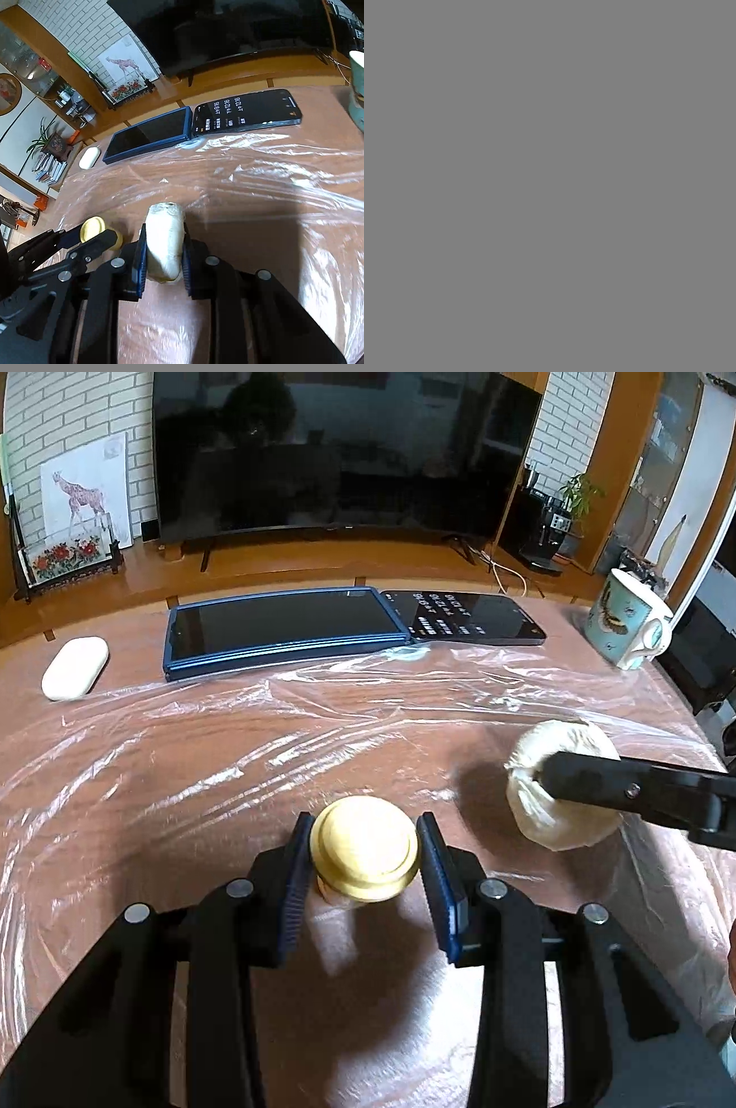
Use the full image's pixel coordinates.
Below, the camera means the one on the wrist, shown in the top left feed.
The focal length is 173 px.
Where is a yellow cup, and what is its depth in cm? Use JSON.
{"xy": [93, 227], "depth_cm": 16.9}
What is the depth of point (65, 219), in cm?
30.1
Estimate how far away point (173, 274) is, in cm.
9.2
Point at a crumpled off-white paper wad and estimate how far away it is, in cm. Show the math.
Pixel: (164, 238)
Opposite edges: (146, 243), (183, 241)
Apparent span = √((183 − 146)² + (243 − 241)²) = 37 px
Real span ≈ 2.1 cm
Depth = focal length × real span / apparent span = 173 × 2.1 / 37 = 9.8 cm
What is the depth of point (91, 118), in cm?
168.0
